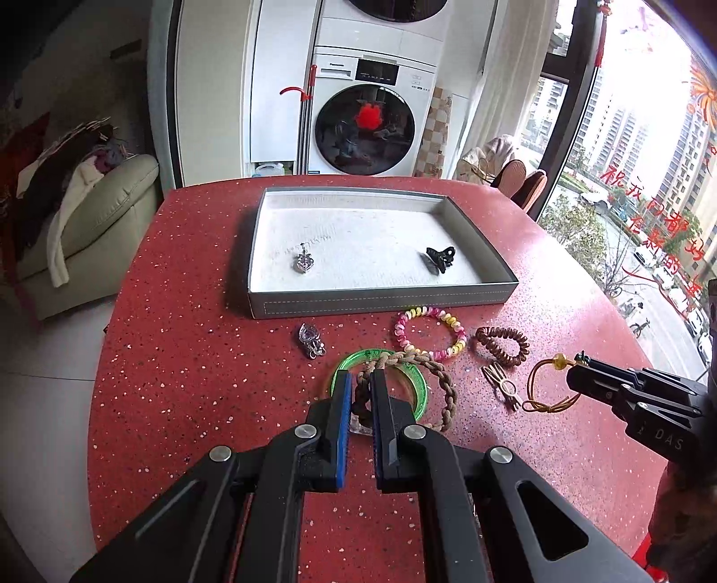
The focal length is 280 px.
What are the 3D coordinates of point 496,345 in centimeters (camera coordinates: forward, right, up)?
(24.5, 13.2, -3.7)

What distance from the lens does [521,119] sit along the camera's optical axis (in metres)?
0.916

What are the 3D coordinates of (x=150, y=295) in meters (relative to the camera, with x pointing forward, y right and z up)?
(0.242, -0.234, 0.013)

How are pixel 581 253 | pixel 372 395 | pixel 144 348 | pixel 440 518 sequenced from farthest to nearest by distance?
pixel 581 253 > pixel 144 348 > pixel 372 395 > pixel 440 518

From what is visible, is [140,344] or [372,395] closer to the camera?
[372,395]

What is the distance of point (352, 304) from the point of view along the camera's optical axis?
25.0 centimetres

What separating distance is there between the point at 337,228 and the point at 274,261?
0.104m

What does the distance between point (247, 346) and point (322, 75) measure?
4.082 feet

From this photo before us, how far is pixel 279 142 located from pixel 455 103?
1003mm

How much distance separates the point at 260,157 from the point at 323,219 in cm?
110.9

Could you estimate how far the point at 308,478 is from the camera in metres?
0.063

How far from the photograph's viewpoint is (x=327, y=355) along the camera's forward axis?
230mm

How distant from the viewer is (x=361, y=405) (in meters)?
0.119

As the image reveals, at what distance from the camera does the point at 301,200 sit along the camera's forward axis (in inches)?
14.72

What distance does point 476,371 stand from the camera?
0.240 meters

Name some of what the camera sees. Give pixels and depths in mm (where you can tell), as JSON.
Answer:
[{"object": "green bangle", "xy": [412, 375]}, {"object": "small gold hair clip", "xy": [504, 384], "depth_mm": 230}, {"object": "sofa", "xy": [90, 224]}, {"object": "sunflower charm", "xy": [545, 386], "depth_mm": 236}, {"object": "window", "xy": [650, 180]}, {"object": "colourful bead bracelet", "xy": [430, 334]}]

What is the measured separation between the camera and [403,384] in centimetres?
22.2

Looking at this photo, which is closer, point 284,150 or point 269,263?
point 269,263
